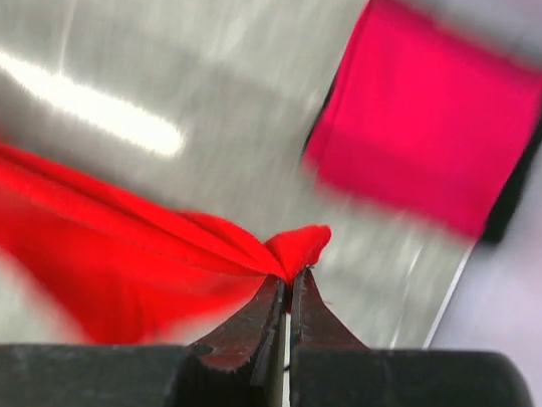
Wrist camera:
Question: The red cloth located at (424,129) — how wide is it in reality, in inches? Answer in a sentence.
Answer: The width of the red cloth located at (424,129) is 9.3 in.

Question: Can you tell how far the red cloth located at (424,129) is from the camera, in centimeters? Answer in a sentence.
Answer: The red cloth located at (424,129) has a depth from the camera of 44.5 cm.

